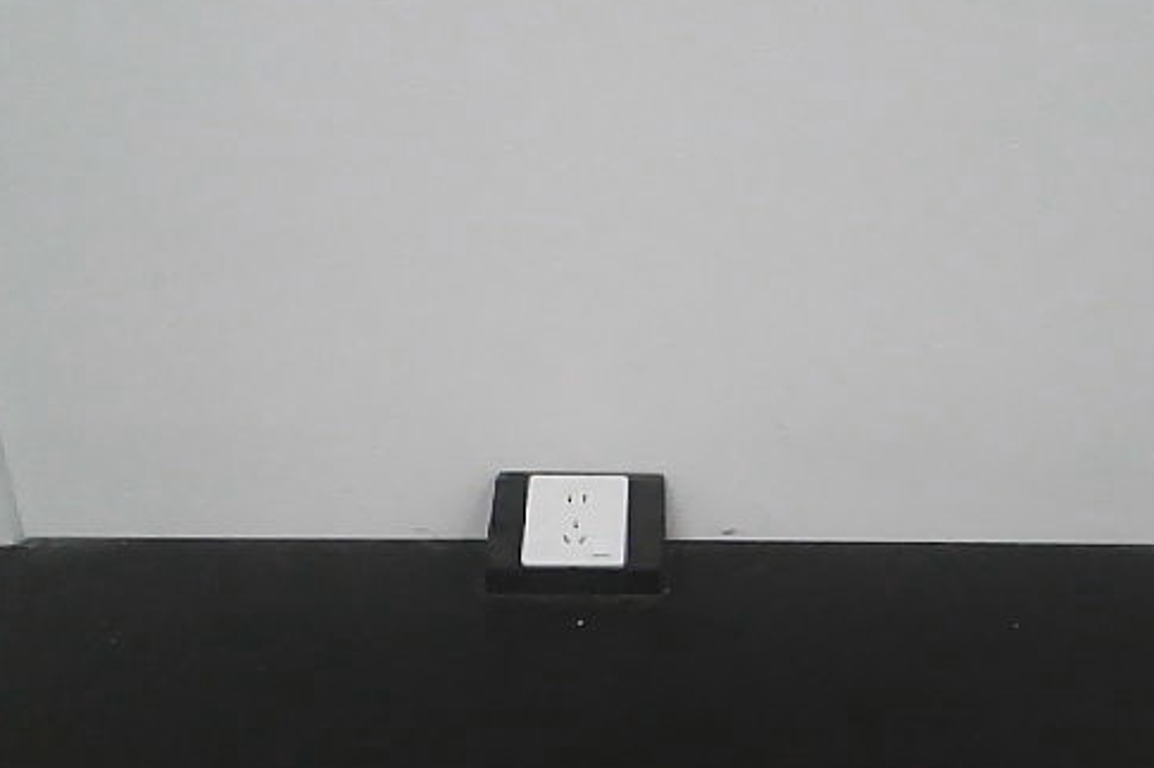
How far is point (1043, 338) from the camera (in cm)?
96.7
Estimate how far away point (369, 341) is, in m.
0.968
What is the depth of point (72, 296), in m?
0.963
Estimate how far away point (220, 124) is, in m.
0.906
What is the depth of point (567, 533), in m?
0.971
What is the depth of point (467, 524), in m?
1.045
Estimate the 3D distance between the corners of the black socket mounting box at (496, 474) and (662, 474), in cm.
14.5
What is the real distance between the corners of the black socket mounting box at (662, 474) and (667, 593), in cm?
11.1
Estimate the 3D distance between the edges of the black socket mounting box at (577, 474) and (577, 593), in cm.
10.7
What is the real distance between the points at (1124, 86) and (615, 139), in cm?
39.0
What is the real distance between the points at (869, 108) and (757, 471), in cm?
31.7
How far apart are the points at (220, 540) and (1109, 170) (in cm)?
82.0
